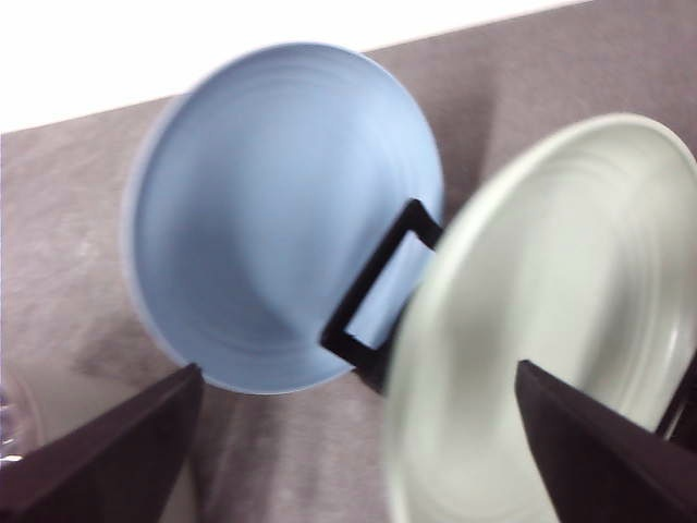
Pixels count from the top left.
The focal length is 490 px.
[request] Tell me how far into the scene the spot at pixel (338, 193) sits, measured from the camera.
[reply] Approximately 12.2 inches.
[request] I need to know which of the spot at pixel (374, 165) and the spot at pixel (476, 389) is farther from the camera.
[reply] The spot at pixel (374, 165) is the more distant one.
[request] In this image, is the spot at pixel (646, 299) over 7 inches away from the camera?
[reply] Yes
